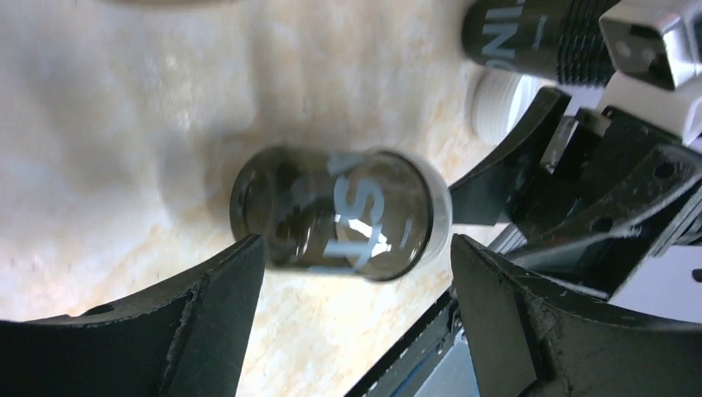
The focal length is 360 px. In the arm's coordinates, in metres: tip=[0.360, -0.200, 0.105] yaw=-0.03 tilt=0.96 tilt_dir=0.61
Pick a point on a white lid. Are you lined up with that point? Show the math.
White lid: pixel (507, 88)
Where the gripper would land if lowered vertically: (311, 225)
Error right in the image ~ 0.303 m
Error up in the image ~ 0.047 m
Image right, in the arm's axes = (cos(yaw), sin(yaw)) = (cos(-0.03), sin(-0.03)) = (1.000, -0.030)
Image up, in the arm's axes = (-sin(yaw), cos(yaw)) = (0.030, 1.000)
Move = error right * image right + error up * image up = 0.303 * (1.000, -0.030) + 0.047 * (0.030, 1.000) = (0.304, 0.038) m
New position = tip + move = (0.360, -0.200) + (0.304, 0.038) = (0.664, -0.162) m
Length of the move = sqrt(0.304**2 + 0.038**2) = 0.306 m
Lined up (within 0.02 m)? 0.306 >= 0.02, so no
